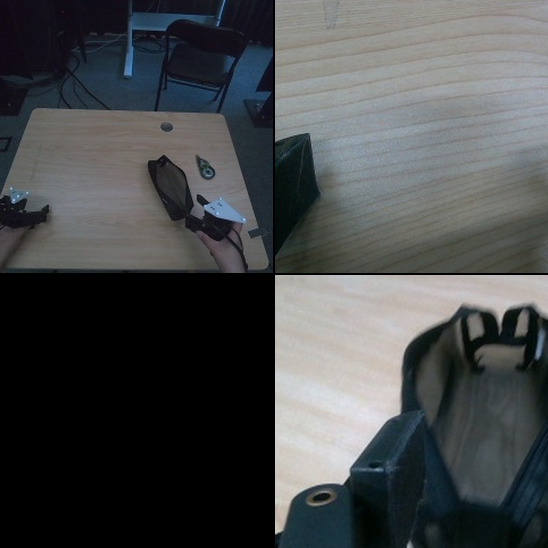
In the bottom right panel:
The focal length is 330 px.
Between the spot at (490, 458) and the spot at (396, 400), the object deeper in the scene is the spot at (396, 400).
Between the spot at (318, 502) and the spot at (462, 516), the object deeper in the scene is the spot at (462, 516).
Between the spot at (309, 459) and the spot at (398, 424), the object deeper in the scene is the spot at (309, 459).
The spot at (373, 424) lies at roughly 27.0 centimetres from the camera.
